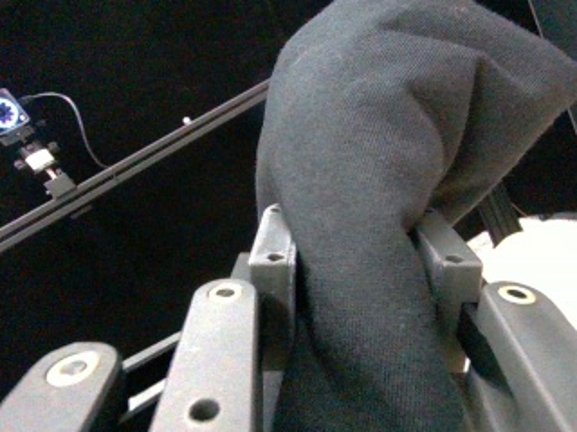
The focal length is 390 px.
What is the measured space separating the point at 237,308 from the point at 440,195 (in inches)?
2.64

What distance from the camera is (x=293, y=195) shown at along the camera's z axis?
88mm

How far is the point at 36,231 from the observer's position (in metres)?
0.819

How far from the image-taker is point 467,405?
7.4cm

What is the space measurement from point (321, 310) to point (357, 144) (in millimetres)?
35

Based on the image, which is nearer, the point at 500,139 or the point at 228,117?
the point at 500,139

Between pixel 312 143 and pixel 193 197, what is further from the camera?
pixel 193 197

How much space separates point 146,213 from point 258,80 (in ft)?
1.450

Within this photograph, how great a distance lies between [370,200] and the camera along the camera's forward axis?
0.258 feet

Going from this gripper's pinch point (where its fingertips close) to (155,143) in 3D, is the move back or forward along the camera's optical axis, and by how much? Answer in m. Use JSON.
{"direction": "forward", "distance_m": 0.781}

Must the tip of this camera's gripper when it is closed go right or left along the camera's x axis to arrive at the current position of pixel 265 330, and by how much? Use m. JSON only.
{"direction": "left", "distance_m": 0.019}

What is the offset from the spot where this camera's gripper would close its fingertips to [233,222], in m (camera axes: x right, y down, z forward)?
(-0.155, 0.010, 0.915)

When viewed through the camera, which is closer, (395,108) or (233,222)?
(395,108)

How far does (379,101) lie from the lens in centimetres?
8.2

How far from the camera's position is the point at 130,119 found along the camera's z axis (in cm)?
90.9

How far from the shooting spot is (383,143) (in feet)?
0.264

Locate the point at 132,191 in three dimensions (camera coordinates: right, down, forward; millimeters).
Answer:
(-352, -55, 906)

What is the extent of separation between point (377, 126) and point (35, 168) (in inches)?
36.12

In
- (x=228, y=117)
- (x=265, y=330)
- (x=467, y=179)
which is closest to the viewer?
(x=265, y=330)

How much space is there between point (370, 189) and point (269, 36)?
1.068 m

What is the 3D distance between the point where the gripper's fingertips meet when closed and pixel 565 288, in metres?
0.344

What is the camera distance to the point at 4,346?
0.844 meters

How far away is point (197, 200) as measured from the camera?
976 mm

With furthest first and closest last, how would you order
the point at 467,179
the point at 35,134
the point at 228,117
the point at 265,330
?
the point at 228,117 > the point at 35,134 > the point at 467,179 > the point at 265,330

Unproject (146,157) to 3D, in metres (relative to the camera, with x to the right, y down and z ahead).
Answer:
(-0.314, -0.131, 0.888)

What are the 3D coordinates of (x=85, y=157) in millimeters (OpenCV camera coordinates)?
(-441, -128, 874)

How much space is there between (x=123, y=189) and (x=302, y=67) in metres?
0.883
